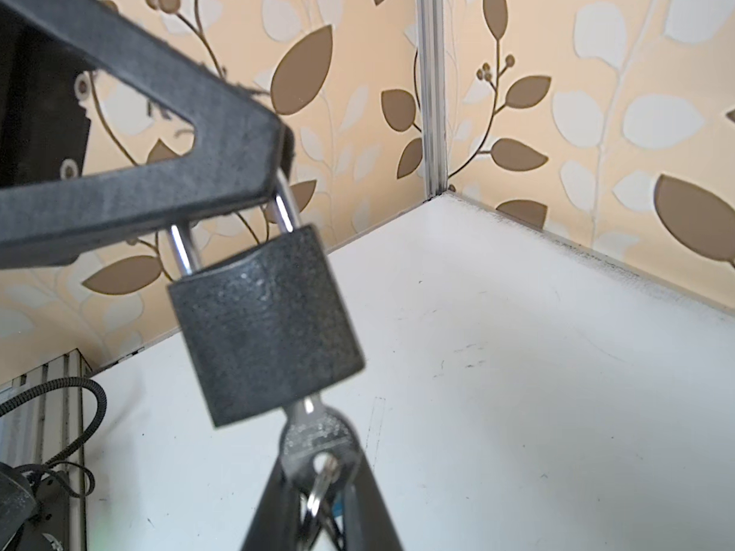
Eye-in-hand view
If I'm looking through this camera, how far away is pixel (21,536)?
328mm or so.
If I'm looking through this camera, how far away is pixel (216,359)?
73mm or so.
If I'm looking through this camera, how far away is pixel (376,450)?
436mm or so.
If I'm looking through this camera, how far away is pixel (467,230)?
724mm or so.
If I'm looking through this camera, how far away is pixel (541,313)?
558mm or so.
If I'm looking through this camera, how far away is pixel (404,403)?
473mm or so.
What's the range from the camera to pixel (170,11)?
Estimated at 479mm.
